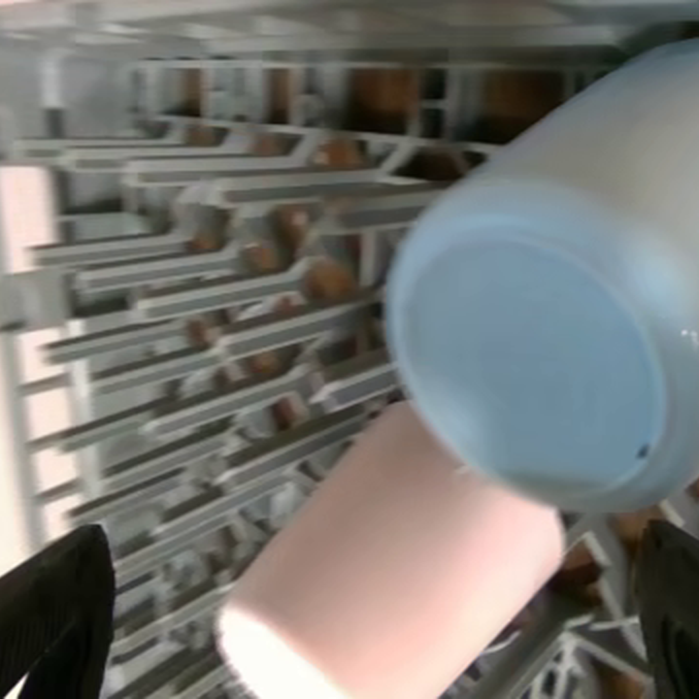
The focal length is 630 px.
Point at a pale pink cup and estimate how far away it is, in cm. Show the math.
Pixel: (383, 589)
Edges: (300, 513), (472, 659)
Apparent size = √((472 - 300)² + (659 - 513)²) = 226 px
Actual size ≈ 5.8 cm
Distance = focal length × actual size / apparent size = 630 × 5.8 / 226 = 16.2 cm
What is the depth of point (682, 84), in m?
0.119
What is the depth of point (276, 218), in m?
0.296
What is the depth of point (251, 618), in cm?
15.4
